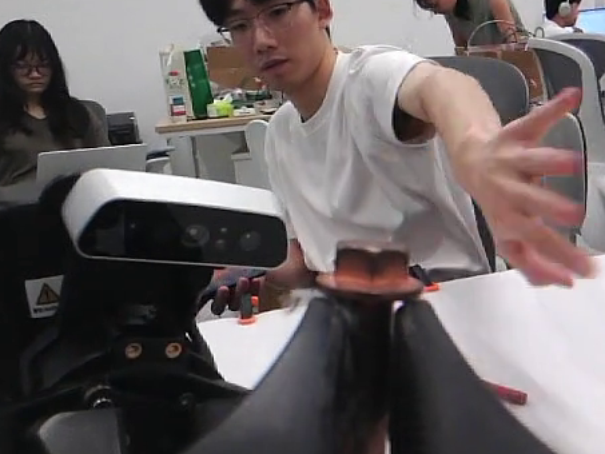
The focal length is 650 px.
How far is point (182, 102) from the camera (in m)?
2.716
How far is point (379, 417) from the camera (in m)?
0.109
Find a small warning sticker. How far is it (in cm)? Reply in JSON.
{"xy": [43, 291], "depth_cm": 23.8}
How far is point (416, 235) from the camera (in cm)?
90.4
